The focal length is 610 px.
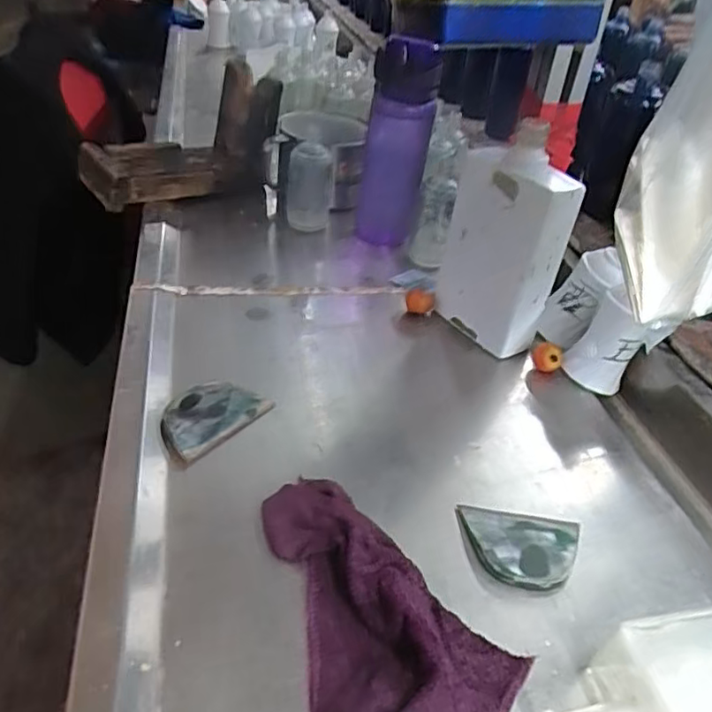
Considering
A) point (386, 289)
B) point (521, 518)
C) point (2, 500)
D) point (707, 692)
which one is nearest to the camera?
point (707, 692)

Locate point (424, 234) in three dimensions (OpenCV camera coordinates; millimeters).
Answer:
(84, -150, 757)

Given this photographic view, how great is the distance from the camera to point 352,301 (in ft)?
2.13

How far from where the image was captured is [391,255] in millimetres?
737

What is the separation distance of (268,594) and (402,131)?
535 mm

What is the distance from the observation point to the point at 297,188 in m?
0.76

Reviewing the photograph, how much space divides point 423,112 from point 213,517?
50.5cm

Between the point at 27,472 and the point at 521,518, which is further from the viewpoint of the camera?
the point at 27,472

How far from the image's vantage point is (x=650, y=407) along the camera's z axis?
21.22 inches

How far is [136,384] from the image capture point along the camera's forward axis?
0.49 m

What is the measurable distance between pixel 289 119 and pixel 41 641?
0.84 m

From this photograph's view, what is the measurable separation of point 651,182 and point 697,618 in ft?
0.83

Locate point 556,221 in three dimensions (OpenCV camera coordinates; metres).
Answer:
(0.171, -0.115, 0.524)

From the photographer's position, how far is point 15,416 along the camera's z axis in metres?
1.43

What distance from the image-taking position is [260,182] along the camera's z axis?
2.678 ft

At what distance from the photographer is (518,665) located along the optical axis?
0.35 meters

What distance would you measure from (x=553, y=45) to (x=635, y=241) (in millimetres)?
253

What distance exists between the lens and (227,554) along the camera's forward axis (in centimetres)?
38.8

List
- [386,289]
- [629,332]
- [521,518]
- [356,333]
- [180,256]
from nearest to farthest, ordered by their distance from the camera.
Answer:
[521,518], [629,332], [356,333], [386,289], [180,256]

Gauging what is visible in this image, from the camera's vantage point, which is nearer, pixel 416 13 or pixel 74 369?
pixel 416 13

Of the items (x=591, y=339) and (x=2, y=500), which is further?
(x=2, y=500)

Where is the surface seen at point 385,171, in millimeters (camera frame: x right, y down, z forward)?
(36, -222, 740)

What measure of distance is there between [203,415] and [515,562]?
0.25 m
